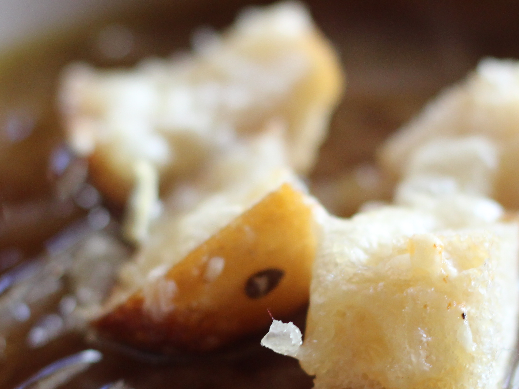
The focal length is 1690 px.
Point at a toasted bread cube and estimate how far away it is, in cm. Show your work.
Pixel: (204, 101)
Endpoints: (68, 142), (338, 62)
Size in the image = √((338 - 68)² + (142 - 62)²) = 282 px
Actual size ≈ 2.7 cm
Distance = focal length × actual size / size in the image = 1690 × 2.7 / 282 = 16.2 cm
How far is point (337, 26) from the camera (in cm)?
18.0
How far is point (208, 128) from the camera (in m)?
0.161
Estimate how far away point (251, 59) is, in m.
0.164
